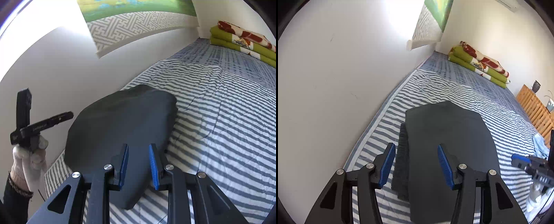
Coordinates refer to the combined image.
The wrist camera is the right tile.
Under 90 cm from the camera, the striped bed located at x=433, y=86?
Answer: Yep.
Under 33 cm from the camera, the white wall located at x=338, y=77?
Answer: Yep.
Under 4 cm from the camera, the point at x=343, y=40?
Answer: Nope.
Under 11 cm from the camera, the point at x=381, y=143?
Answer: Nope.
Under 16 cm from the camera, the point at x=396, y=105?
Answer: Nope.
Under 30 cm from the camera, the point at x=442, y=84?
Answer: Nope.
